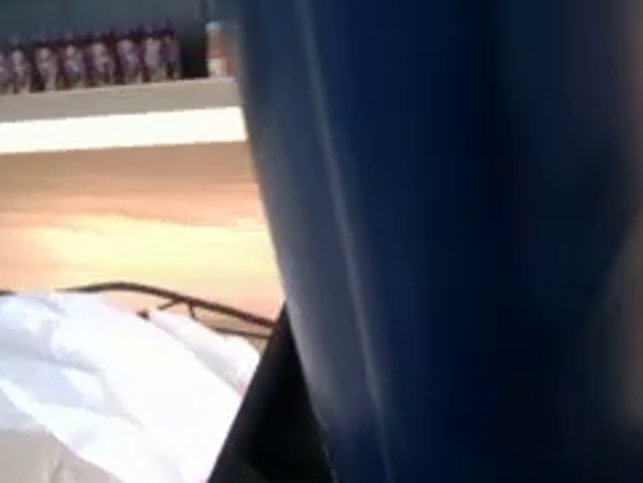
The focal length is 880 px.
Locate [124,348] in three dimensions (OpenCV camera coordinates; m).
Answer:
(-0.090, 0.050, 0.407)

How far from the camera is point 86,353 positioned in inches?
16.19

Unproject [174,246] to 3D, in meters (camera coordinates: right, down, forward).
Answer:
(-0.113, 0.005, 0.681)

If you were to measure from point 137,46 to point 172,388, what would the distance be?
67.51 inches

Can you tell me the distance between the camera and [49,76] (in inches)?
77.97

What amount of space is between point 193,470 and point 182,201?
29.4 cm

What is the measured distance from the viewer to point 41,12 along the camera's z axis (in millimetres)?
2324

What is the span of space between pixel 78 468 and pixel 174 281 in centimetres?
28.2

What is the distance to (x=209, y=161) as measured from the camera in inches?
25.12

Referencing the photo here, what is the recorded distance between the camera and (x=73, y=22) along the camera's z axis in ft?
7.54

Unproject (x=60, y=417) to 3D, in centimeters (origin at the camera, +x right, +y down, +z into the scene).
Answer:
(-12.1, 8.2, 41.3)

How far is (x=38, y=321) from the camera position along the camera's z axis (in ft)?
1.35

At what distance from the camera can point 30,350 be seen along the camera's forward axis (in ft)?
1.34

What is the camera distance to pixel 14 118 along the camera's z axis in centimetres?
60.0

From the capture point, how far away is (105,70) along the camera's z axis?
2005mm
